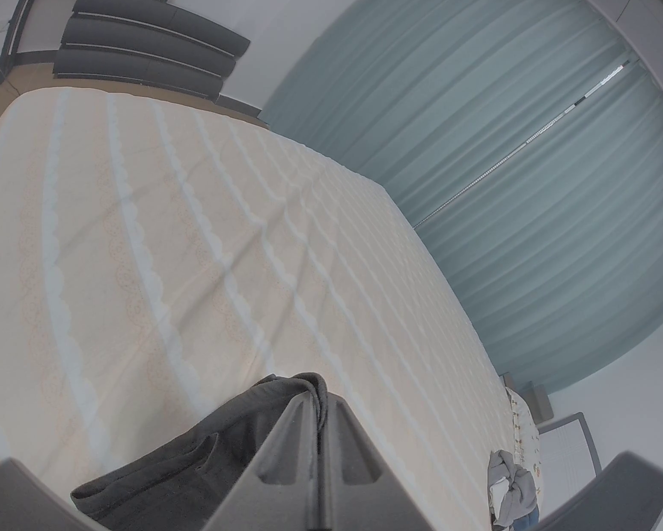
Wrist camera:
| depth reading for pixel (x=346, y=142) | 1625 mm. |
| additional distance pixel (x=437, y=336) beyond pixel (x=133, y=144) | 354 mm. |
| viewer distance to pixel (x=414, y=119) | 1344 mm. |
| pixel (x=141, y=397) depth | 101 mm. |
